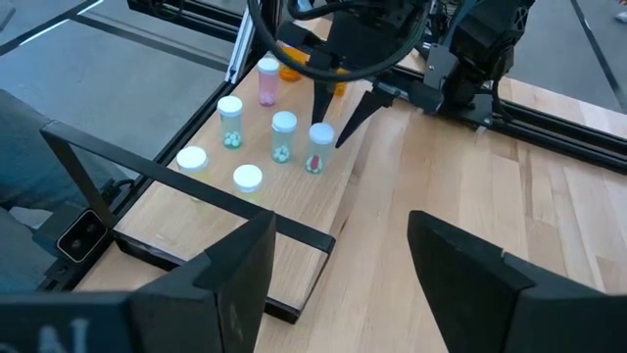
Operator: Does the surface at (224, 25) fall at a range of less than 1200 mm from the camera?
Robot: yes
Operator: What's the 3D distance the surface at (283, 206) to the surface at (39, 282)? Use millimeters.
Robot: roughly 266 mm
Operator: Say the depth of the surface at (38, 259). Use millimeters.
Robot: Roughly 344 mm.
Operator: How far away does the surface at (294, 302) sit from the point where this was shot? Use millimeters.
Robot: 290 mm or so.
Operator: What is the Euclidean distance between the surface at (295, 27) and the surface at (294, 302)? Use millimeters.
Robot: Around 266 mm.
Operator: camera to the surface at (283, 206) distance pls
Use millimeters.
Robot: I'd estimate 350 mm.
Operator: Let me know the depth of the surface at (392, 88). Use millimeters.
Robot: It's 316 mm away.
